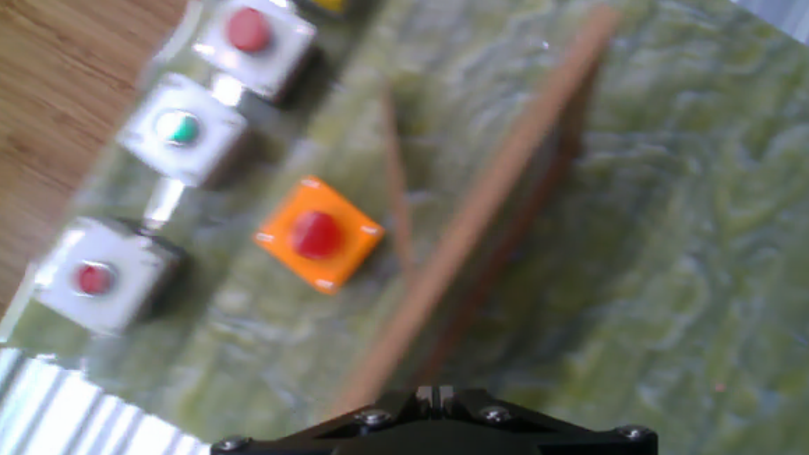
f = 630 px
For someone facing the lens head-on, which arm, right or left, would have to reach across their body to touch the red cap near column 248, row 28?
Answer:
Left.
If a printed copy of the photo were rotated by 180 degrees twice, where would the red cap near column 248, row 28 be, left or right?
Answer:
Left.
